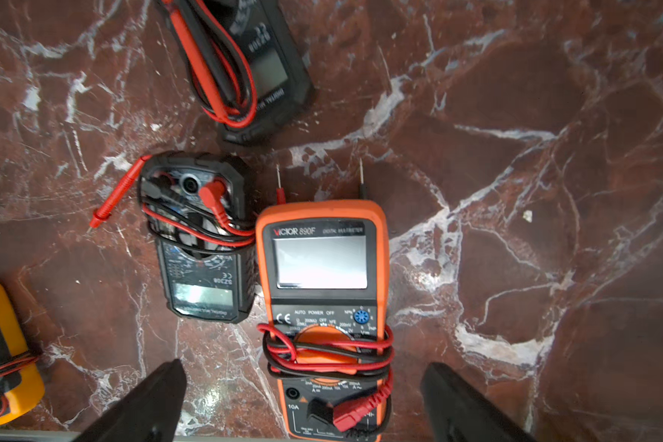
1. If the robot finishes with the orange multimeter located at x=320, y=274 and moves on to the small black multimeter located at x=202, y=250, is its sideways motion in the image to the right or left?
left
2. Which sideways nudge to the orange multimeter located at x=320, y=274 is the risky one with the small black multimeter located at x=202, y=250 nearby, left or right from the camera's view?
left
